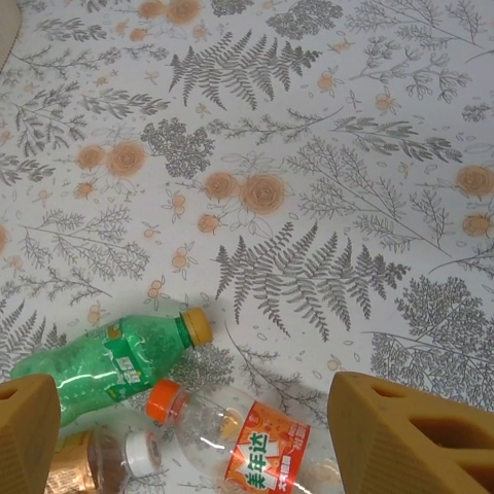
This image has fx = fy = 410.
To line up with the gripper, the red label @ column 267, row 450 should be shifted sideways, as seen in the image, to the left.
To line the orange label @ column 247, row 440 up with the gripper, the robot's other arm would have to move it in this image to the left.
